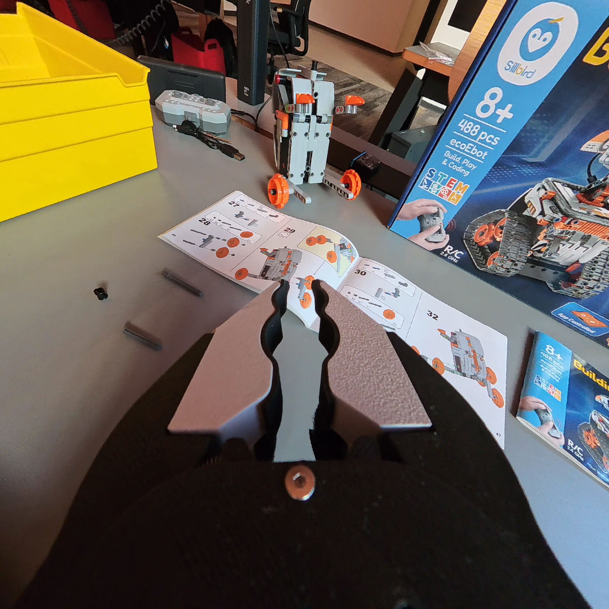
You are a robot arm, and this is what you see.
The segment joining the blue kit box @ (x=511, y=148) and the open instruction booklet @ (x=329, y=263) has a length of 20 cm.
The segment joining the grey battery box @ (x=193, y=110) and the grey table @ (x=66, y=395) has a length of 42 cm.
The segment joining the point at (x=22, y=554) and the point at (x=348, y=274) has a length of 29 cm.
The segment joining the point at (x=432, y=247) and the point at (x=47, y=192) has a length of 43 cm.
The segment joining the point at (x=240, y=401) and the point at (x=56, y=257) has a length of 27 cm.
